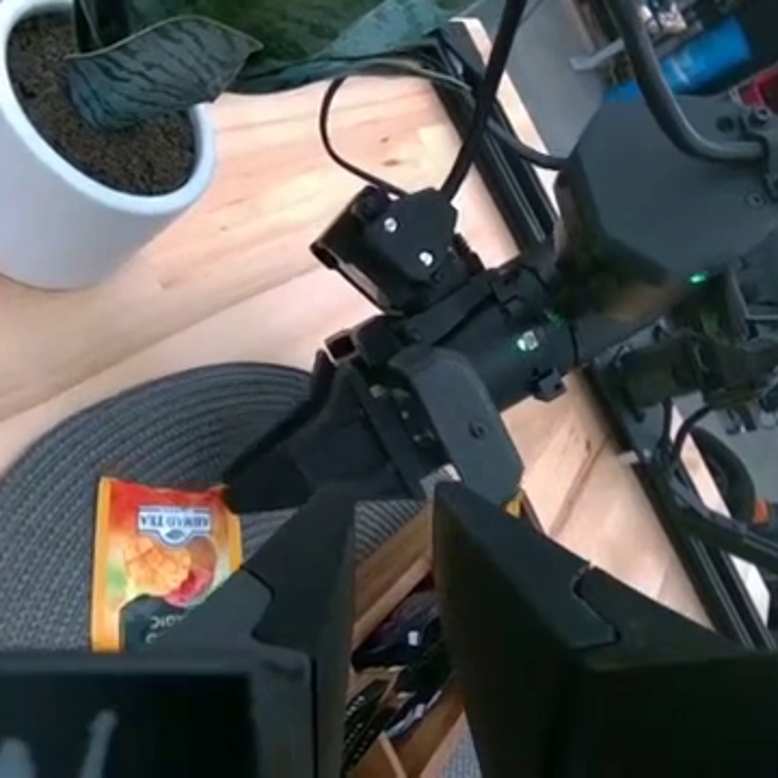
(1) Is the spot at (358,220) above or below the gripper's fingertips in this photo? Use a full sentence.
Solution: In the photo, the spot at (358,220) is above the gripper's fingertips.
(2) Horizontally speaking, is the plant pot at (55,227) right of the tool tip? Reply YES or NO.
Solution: NO
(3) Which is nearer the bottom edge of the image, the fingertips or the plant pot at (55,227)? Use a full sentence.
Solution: The fingertips are closer to the bottom edge than the plant pot at (55,227).
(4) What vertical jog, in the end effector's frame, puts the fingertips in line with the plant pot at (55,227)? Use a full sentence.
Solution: The TCP, moving up or down in gripper coordinates to center on the plant pot at (55,227), needs to go 2.5 cm up.
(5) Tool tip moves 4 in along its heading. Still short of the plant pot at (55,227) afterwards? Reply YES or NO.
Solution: YES
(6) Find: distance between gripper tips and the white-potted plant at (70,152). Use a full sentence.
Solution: The distance from the fingertips to the white-potted plant at (70,152) is 20.3 cm.
